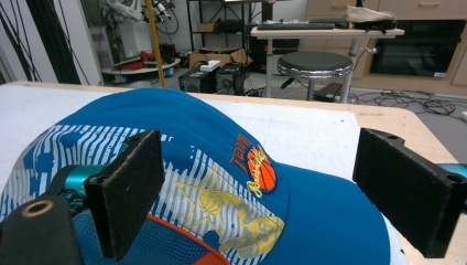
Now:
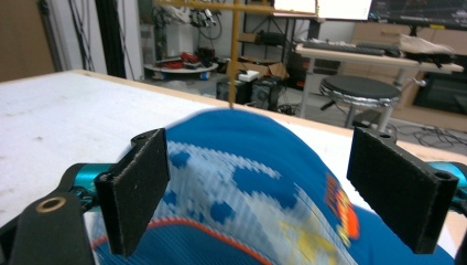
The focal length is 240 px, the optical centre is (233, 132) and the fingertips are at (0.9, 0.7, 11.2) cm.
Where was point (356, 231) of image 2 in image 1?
[271, 183]
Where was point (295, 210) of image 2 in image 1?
[194, 171]
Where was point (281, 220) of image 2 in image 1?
[178, 181]
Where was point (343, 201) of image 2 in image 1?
[257, 159]
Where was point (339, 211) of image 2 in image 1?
[250, 168]
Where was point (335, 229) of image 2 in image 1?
[243, 183]
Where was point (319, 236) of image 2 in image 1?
[223, 191]
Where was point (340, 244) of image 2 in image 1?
[250, 196]
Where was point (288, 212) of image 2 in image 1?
[186, 174]
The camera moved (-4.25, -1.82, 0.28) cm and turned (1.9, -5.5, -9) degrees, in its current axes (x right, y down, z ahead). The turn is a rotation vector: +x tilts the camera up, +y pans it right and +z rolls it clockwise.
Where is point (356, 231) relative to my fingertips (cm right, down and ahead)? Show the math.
In image 1: (271, 183)
Lens distortion: small
With the camera's turn undone = (271, 183) rotated by (-1.9, 5.5, 9) degrees = (286, 200)
Disparity in x = 286 - 356 = -70 px
Pixels from centre = 286 - 233 = 53 px
Depth = (focal length × move right - pixels from centre × move ahead) / disparity = (240 × (-4.25) - 53 × 0.28) / (-70) = (-1020 - 14.84) / (-70) = -1034.84 / (-70) = 14.8 cm
Right of the camera = (x - centre x) × depth / focal length = (356 - 233) × 14.8 / 240 = 7.6 cm
Down from the camera = (y - centre y) × depth / focal length = (231 - 132) × 14.8 / 240 = 6.1 cm
Offset = (right, down, depth) - fingertips = (7.6, 6.1, 14.8) - (0.9, 0.7, 11.2) = (6.7, 5.4, 3.6) cm
Would the fingertips close on that exact spot? no
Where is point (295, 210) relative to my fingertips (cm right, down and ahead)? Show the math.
In image 1: (194, 171)
Lens distortion: small
With the camera's turn undone = (194, 171) rotated by (-1.9, 5.5, 9) degrees = (211, 174)
Disparity in x = 211 - 295 = -84 px
Pixels from centre = 211 - 233 = -22 px
Depth = (focal length × move right - pixels from centre × move ahead) / disparity = (240 × (-4.25) - (-22) × 0.28) / (-84) = (-1020 - (-6.16)) / (-84) = -1013.84 / (-84) = 12.1 cm
Right of the camera = (x - centre x) × depth / focal length = (295 - 233) × 12.1 / 240 = 3.1 cm
Down from the camera = (y - centre y) × depth / focal length = (210 - 132) × 12.1 / 240 = 3.9 cm
Offset = (right, down, depth) - fingertips = (3.1, 3.9, 12.1) - (0.9, 0.7, 11.2) = (2.2, 3.2, 0.9) cm
Would the fingertips close on that exact spot? no
